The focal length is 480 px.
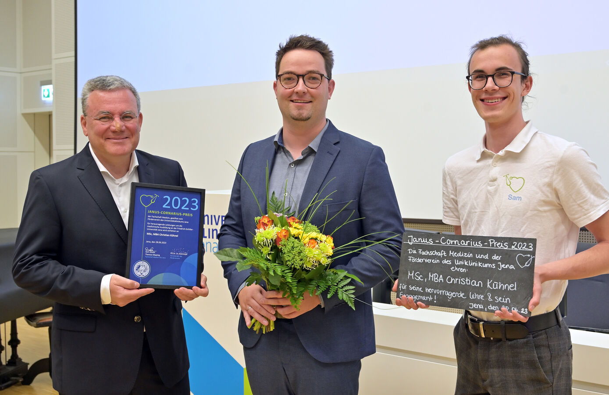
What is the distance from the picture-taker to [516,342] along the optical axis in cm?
152

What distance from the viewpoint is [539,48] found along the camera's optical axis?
3.06 m

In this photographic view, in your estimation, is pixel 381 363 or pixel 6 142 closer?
pixel 381 363

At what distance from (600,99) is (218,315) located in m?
2.63

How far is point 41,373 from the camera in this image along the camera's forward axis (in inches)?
175

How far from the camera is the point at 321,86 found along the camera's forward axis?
1.81 m

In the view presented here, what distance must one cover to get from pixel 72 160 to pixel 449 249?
146cm

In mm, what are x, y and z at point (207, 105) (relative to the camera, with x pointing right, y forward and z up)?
(-928, 4602, 884)

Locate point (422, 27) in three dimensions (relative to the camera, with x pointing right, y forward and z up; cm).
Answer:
(83, 339, 120)

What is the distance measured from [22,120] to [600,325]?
889 centimetres

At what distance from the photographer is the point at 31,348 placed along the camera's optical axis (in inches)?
202

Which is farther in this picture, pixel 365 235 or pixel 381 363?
pixel 381 363

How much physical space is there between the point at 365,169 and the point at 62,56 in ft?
19.4

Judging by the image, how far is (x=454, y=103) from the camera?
11.1ft

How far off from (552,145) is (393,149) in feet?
7.01

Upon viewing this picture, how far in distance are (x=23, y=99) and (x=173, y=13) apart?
501cm

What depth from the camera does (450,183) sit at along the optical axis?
177 centimetres

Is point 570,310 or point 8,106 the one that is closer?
point 570,310

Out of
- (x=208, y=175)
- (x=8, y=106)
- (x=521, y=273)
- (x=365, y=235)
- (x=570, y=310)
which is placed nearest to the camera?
(x=521, y=273)

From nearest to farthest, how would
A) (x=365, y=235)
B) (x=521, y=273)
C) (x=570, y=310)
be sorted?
1. (x=521, y=273)
2. (x=365, y=235)
3. (x=570, y=310)

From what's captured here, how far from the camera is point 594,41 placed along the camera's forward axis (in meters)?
2.87

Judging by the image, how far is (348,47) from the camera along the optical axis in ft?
12.3

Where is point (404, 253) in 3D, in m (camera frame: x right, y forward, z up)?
(0.32, 1.54, -0.18)
